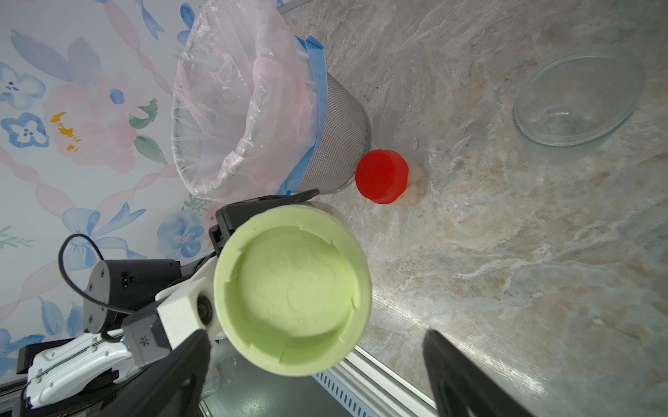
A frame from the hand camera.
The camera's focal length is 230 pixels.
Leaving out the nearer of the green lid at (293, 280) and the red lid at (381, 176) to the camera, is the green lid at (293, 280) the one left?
No.
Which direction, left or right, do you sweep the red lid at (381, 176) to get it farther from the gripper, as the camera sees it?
Right.
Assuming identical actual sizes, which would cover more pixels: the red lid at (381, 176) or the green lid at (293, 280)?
The green lid.
